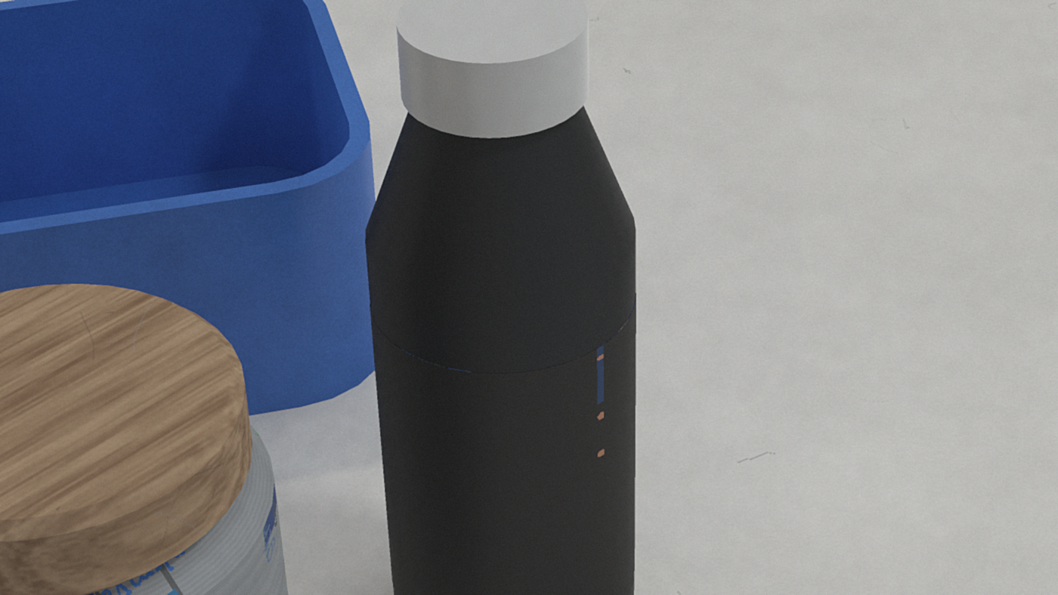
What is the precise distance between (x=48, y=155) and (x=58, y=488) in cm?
25.5

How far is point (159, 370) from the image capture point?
12.15 inches

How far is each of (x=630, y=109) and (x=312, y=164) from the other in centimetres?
8.9

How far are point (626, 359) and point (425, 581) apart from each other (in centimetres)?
5.6

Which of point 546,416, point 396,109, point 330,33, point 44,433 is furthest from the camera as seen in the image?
point 396,109

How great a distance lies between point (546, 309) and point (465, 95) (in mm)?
38

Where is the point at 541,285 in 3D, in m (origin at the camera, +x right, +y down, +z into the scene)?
(0.002, -0.002, 0.340)

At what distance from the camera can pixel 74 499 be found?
0.937ft

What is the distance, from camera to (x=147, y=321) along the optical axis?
319 millimetres

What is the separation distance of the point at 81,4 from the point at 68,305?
0.666 feet

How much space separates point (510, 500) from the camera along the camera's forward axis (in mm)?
362

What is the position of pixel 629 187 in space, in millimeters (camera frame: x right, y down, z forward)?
(25, -27, 538)

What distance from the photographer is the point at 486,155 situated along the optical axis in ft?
1.09

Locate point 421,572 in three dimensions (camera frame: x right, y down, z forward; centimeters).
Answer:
(-1.9, 4.9, 38.0)

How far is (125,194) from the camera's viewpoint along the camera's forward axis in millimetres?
535

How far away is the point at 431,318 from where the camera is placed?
344mm

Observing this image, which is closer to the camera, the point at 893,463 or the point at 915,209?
the point at 893,463

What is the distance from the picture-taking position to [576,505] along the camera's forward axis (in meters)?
0.37

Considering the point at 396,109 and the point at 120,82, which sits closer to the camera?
the point at 120,82

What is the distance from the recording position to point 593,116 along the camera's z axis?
22.32 inches

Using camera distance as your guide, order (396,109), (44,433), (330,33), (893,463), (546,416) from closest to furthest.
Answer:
(44,433)
(546,416)
(893,463)
(330,33)
(396,109)

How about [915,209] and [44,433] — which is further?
[915,209]

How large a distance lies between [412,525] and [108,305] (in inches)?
3.08
